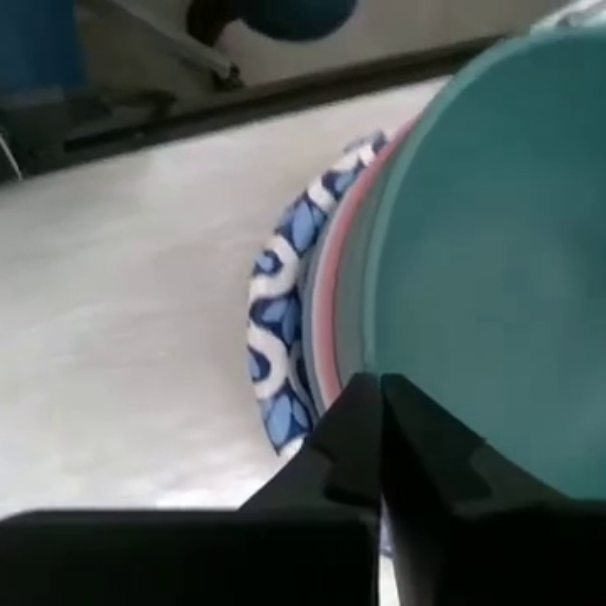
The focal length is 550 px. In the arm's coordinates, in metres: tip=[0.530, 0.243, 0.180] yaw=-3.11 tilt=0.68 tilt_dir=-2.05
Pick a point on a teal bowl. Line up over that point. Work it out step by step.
Teal bowl: pixel (590, 297)
Going straight down, the gripper lands at: (258, 411)
Error right in the image ≈ 0.107 m
Error up in the image ≈ 0.039 m
Image right, in the arm's axes = (cos(yaw), sin(yaw)) = (cos(-3.11), sin(-3.11)) = (-1.000, -0.032)
Image up, in the arm's axes = (-sin(yaw), cos(yaw)) = (0.032, -1.000)
Move = error right · image right + error up · image up = 0.107 · (-1.000, -0.032) + 0.039 · (0.032, -1.000) = (-0.106, -0.042) m
Goal = tip + move = (0.530, 0.243) + (-0.106, -0.042) = (0.424, 0.201) m
Length of the move = √((-0.106)² + (-0.042)²) = 0.114 m
Lined up before moving (within 0.02 m)? 0.114 ≥ 0.02, so no
